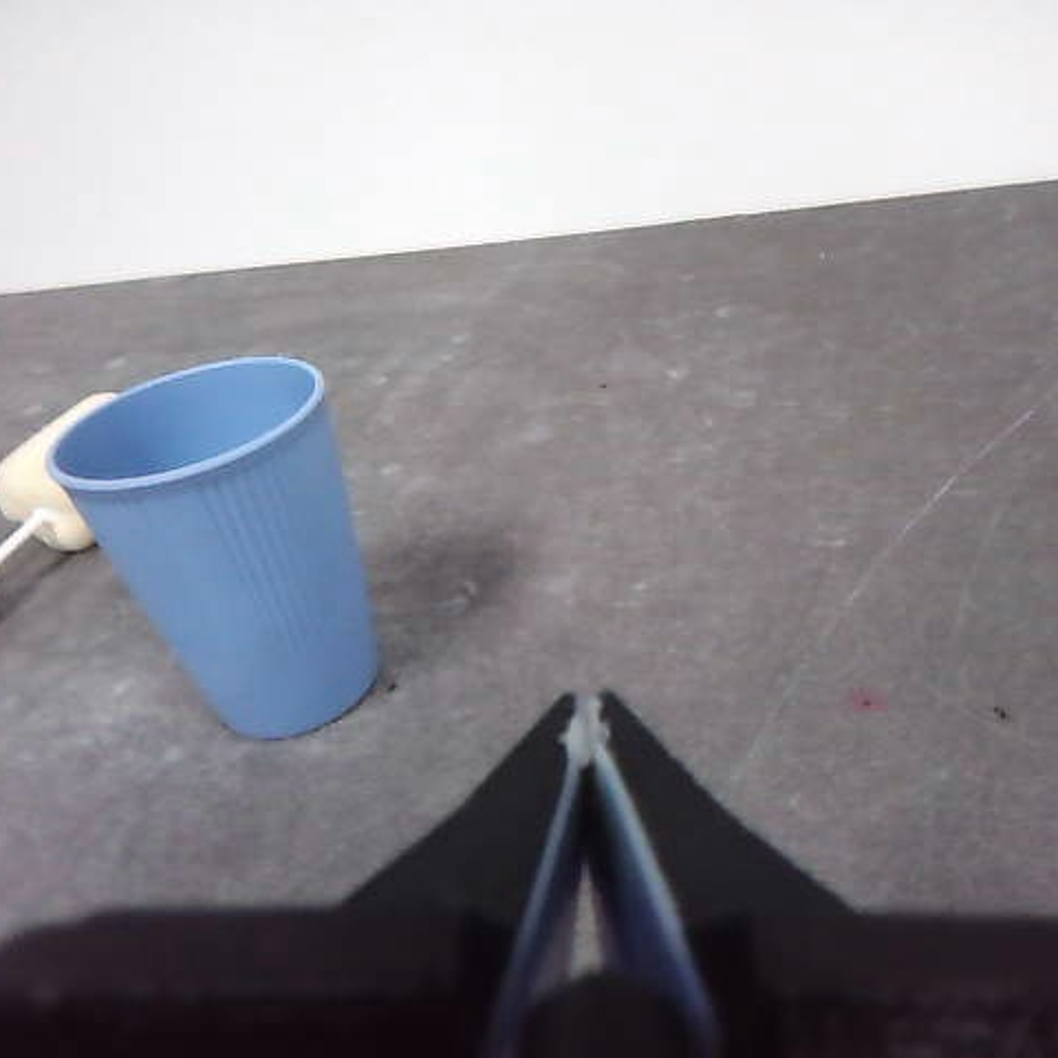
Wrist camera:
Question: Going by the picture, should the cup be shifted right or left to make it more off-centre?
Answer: left

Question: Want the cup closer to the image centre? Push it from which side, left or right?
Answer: left

